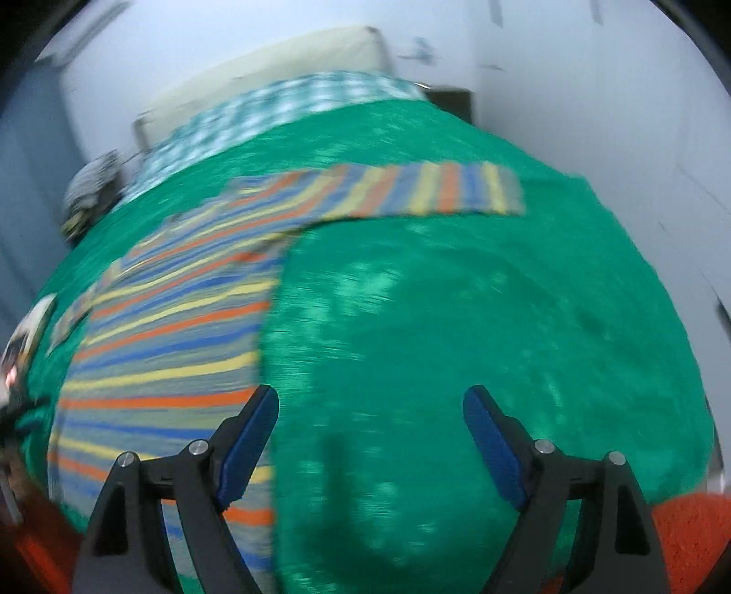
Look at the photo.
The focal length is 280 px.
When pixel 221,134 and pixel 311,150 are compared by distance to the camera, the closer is pixel 311,150.
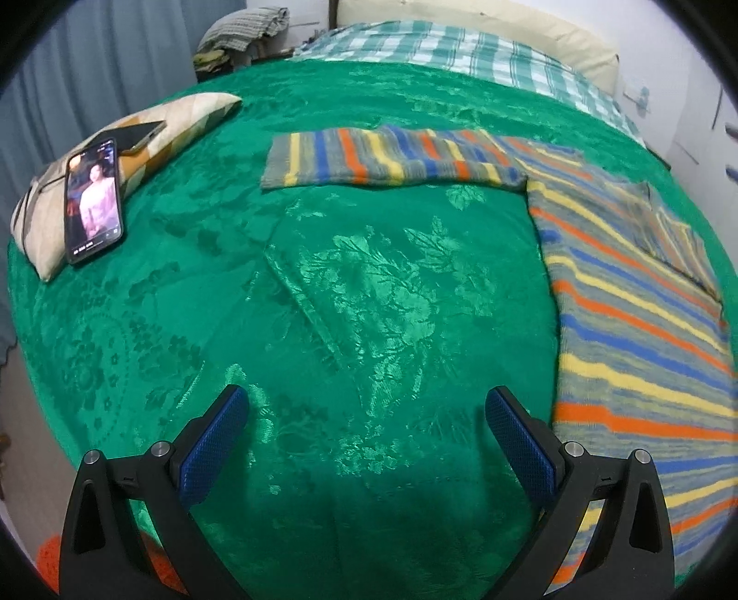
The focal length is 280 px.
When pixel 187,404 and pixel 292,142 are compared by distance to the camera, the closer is pixel 187,404.
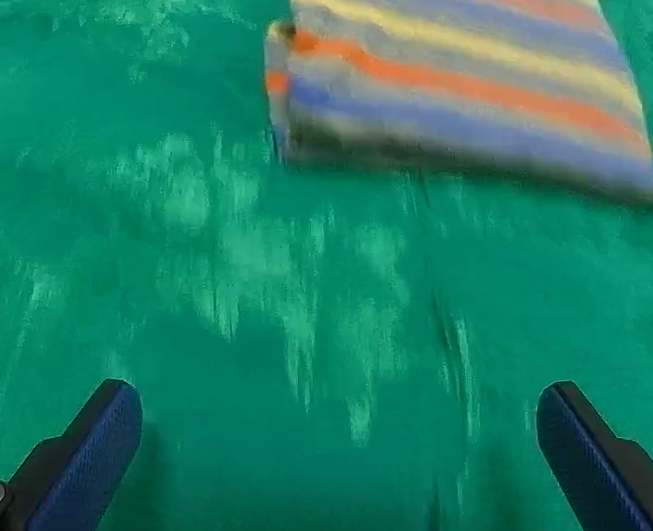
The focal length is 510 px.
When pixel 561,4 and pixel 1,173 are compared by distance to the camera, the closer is pixel 1,173.
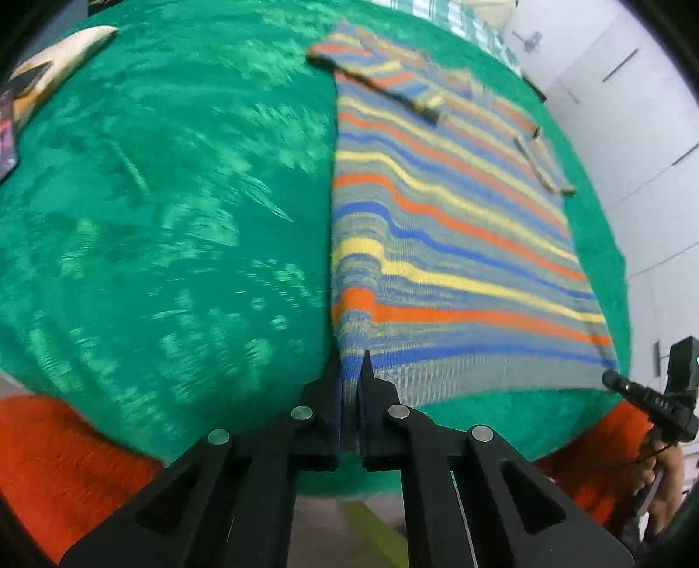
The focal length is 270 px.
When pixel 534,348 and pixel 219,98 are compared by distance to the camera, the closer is pixel 219,98.
